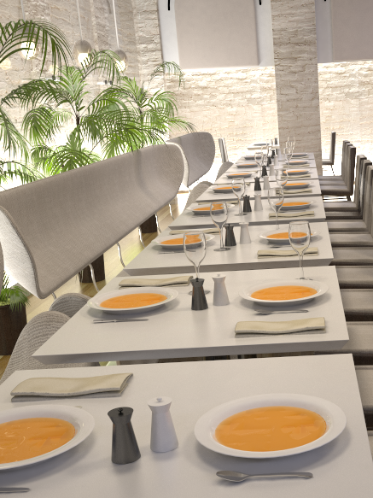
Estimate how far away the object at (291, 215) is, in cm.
459.2
